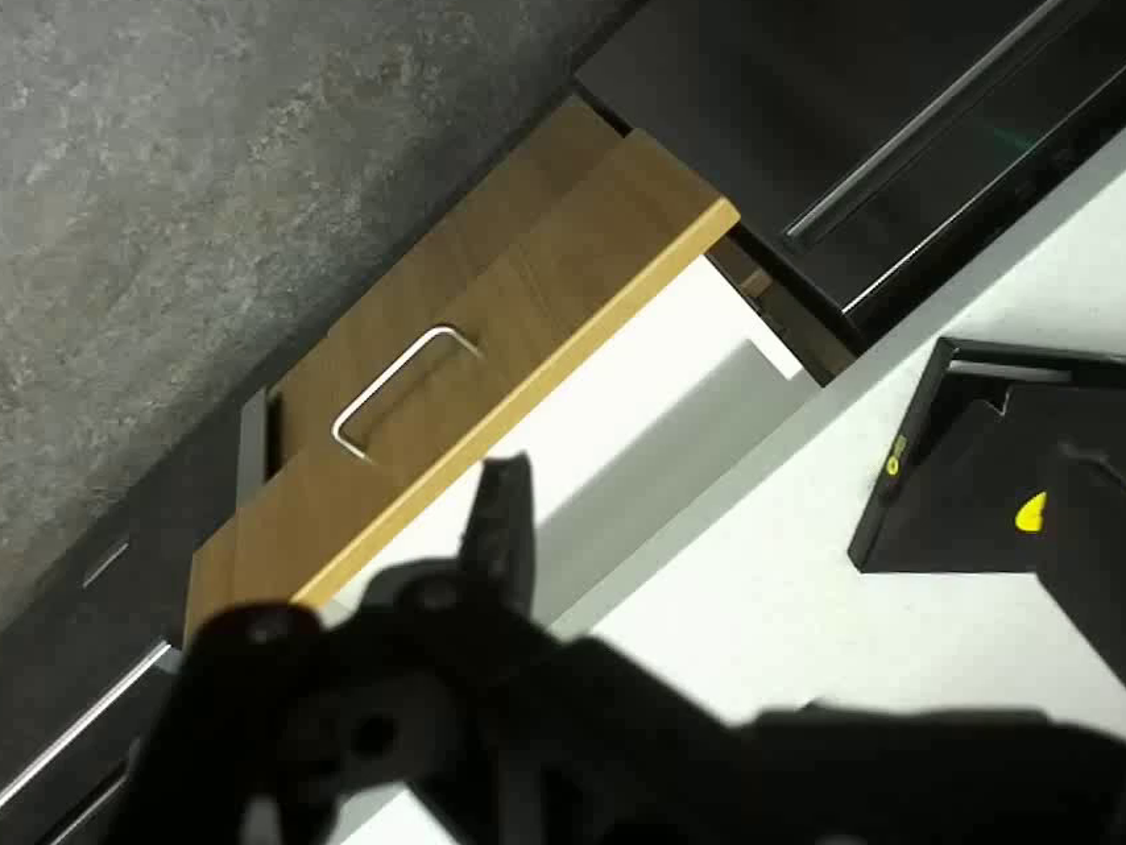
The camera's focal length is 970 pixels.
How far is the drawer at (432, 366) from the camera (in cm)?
66.1
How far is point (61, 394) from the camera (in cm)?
135.6
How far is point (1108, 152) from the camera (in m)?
0.57
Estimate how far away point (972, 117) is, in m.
0.65
